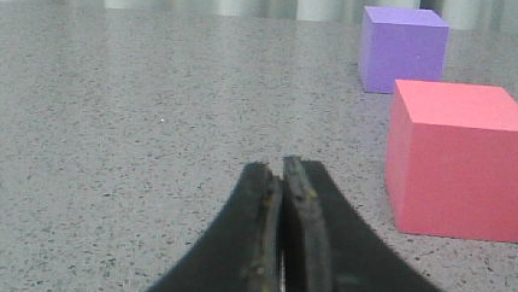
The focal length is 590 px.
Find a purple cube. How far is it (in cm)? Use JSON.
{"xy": [404, 40], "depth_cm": 47.3}
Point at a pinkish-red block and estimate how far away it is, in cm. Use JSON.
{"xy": [463, 142], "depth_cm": 28.1}
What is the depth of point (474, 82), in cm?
52.7
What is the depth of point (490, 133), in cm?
27.9
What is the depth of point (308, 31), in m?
0.661
